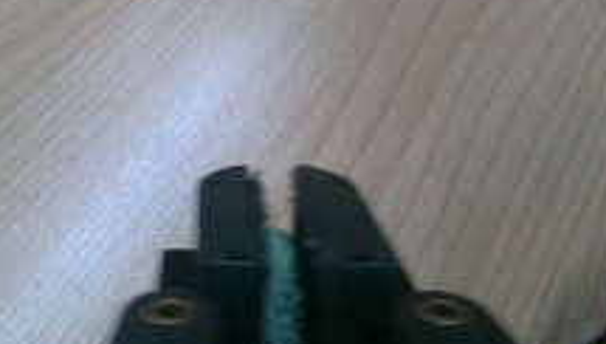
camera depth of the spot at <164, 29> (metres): 0.18
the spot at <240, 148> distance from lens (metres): 0.17
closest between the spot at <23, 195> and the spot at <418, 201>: spot at <23, 195>
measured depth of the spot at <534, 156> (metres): 0.20
